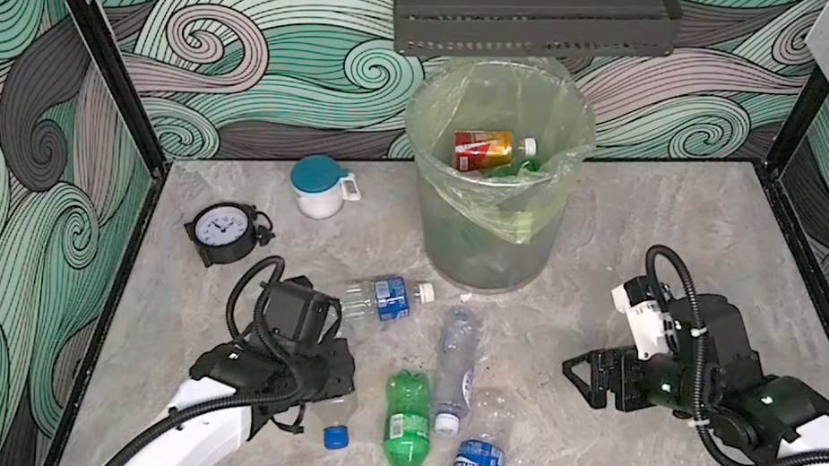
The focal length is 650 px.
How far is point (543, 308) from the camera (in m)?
1.035
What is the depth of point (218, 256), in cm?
109.1
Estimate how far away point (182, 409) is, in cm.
52.6
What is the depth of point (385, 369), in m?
0.962
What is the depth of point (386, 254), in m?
1.101
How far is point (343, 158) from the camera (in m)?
1.254
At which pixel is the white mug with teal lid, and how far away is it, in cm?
(321, 185), 110.2 cm
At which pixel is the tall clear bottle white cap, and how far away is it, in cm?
(463, 337), 98.3 cm
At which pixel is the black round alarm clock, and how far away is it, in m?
(222, 232), 1.093 m
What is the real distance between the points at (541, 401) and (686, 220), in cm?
44.5
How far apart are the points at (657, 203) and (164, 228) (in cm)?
87.4
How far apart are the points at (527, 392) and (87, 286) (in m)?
0.714
